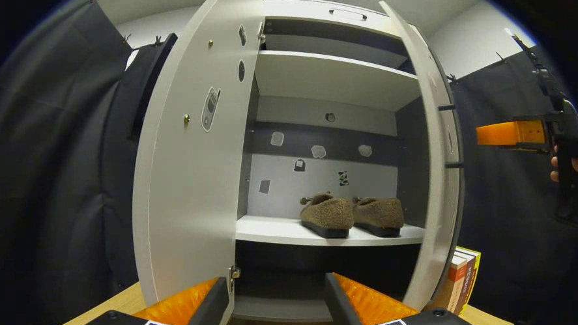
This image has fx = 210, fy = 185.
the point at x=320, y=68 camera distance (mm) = 500
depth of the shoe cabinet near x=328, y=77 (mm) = 542
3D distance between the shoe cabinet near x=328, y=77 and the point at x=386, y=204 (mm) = 408
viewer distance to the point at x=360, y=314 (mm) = 77
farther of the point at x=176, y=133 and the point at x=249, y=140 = point at x=249, y=140
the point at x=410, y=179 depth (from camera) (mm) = 595
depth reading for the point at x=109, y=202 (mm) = 654
